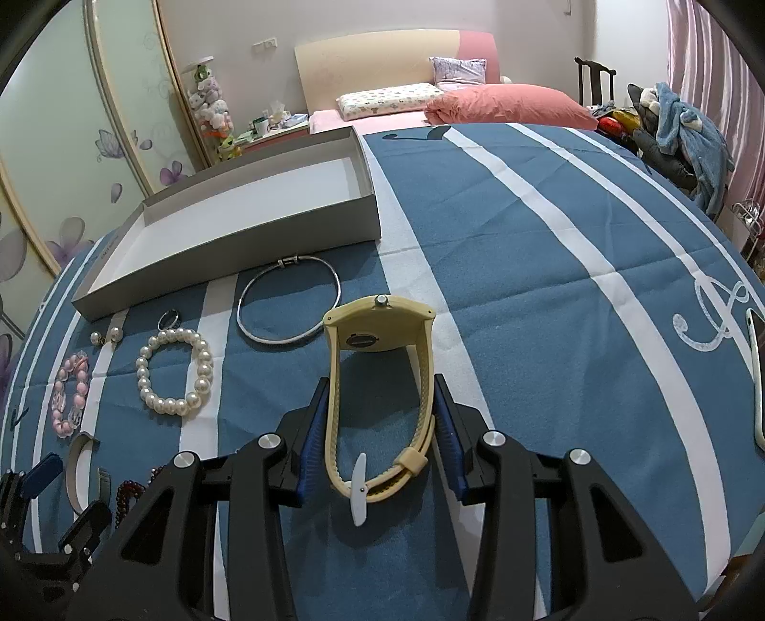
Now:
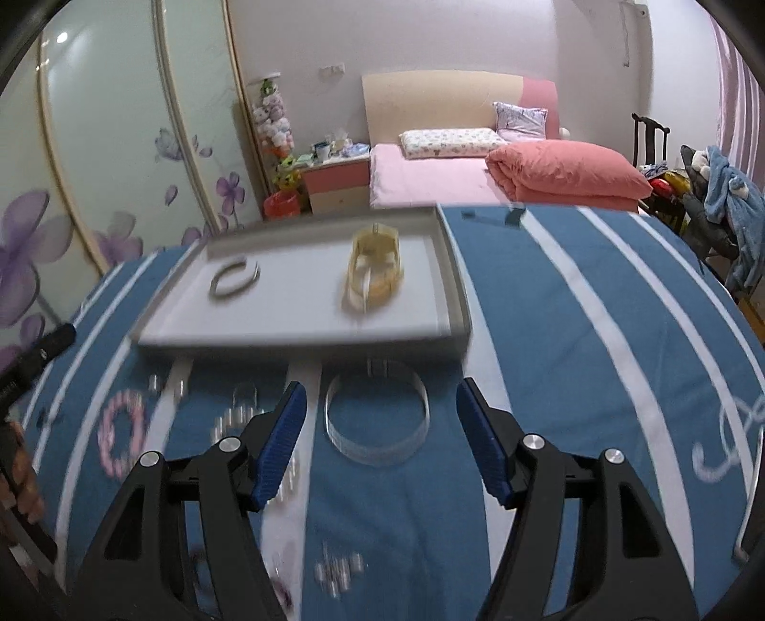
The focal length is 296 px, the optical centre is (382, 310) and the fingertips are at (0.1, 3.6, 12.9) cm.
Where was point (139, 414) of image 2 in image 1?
[84, 371]
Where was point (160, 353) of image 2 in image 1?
[102, 312]
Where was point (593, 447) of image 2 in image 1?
[542, 307]
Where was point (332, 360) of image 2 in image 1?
[247, 270]
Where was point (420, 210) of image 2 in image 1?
[336, 131]
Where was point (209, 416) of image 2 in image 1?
[137, 350]
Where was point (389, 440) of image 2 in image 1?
[300, 325]
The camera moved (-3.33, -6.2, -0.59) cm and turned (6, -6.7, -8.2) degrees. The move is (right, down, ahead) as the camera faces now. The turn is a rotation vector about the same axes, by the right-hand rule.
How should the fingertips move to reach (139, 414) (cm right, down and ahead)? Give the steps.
Match in image 1: (84, 371)
Lens distortion: too large to triangulate
Depth ≈ 18.4 cm
Right of the camera ≈ -21.6 cm
Down from the camera ≈ 9.3 cm
Offset = (right, down, depth) - fingertips = (-21.6, 9.3, 18.4) - (0.1, 3.6, 12.9) = (-21.7, 5.7, 5.5) cm
If I closed now, would that point be between the fingertips? no
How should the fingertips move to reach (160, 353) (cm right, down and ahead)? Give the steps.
Match in image 1: (102, 312)
Lens distortion: too large to triangulate
Depth ≈ 22.3 cm
Right of the camera ≈ -21.2 cm
Down from the camera ≈ 4.2 cm
Offset = (right, down, depth) - fingertips = (-21.2, 4.2, 22.3) - (0.1, 3.6, 12.9) = (-21.3, 0.6, 9.4) cm
If I closed now, would that point be between the fingertips? no
